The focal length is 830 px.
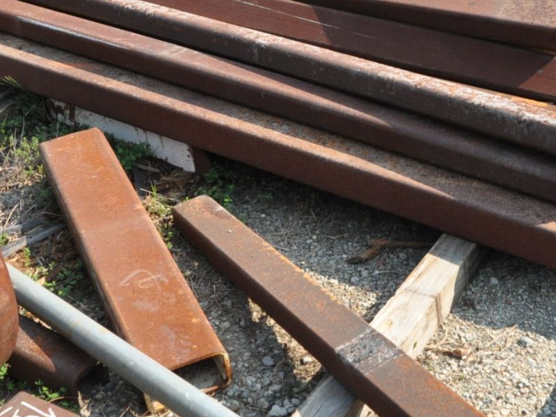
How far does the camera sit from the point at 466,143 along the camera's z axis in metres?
3.00

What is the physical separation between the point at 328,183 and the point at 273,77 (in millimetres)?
562

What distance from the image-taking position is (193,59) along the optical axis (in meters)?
3.63

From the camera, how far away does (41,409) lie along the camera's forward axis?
2.27 metres

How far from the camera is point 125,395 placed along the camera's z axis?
2719mm

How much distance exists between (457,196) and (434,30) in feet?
2.72

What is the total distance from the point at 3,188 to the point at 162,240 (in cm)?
103

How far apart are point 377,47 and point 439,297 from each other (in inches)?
46.9

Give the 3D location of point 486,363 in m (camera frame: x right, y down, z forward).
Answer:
(0.69, 0.52, 2.66)

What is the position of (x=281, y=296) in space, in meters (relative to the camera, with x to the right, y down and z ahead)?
(0.02, 0.29, 2.74)

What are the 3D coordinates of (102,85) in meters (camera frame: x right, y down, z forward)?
(-0.74, -0.52, 3.76)

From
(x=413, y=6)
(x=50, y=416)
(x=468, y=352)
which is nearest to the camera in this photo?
(x=50, y=416)

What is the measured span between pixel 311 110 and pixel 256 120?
0.26m

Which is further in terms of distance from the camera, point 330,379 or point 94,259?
point 94,259

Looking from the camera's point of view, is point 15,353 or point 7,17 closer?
point 15,353

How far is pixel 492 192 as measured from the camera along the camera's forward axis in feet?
9.64

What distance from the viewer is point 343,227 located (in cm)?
337

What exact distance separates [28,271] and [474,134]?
5.74 ft

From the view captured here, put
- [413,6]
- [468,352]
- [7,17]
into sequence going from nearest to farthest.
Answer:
[468,352], [413,6], [7,17]

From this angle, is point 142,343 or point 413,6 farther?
point 413,6

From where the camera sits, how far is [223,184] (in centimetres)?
368

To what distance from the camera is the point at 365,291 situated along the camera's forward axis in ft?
9.95

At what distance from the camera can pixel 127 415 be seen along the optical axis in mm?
2649
